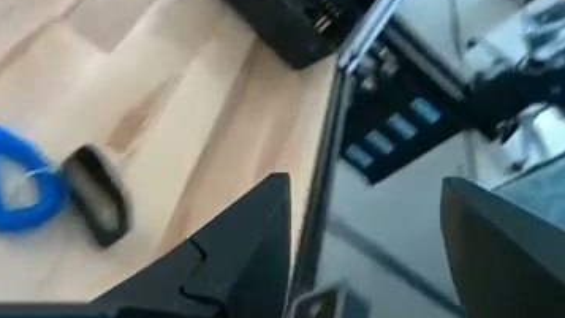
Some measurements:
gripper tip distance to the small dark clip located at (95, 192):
215 millimetres.
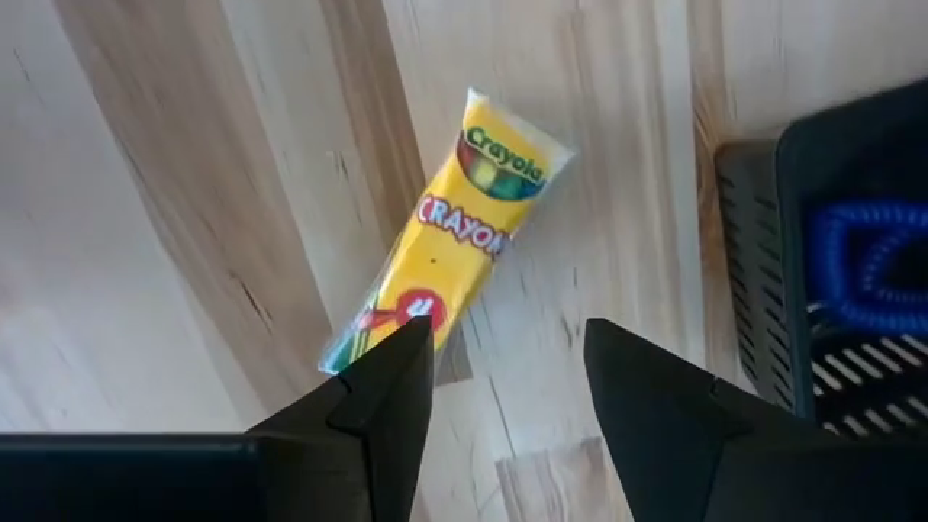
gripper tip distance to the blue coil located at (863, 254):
136 millimetres.
